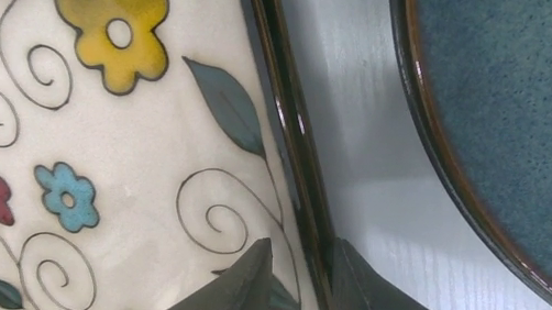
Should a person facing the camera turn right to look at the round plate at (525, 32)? no
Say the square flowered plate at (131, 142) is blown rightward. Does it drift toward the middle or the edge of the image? the middle
